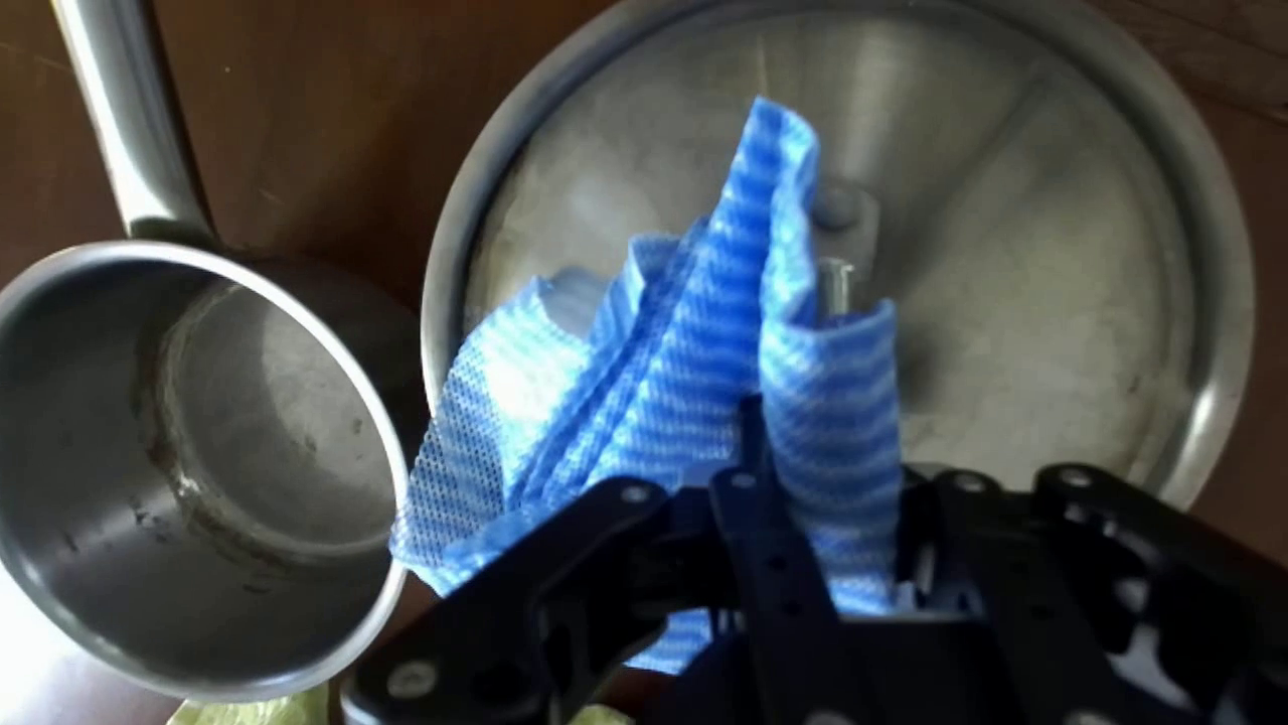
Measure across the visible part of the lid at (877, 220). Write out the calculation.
Physical span ≈ 19.7 cm
Opposite edges: (469, 157), (1250, 278)
Span in the image = √((1250 - 469)² + (278 - 157)²) = 790 px
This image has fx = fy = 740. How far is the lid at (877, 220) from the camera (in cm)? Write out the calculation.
Depth = focal length · physical span / span in the image = 740 · 19.7 / 790 = 18.5 cm
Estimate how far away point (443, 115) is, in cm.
28.2
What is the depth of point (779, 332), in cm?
13.4
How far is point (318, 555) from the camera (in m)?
0.315
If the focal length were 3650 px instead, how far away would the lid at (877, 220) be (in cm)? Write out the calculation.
Depth = focal length · physical span / span in the image = 3650 · 19.7 / 790 = 91.0 cm
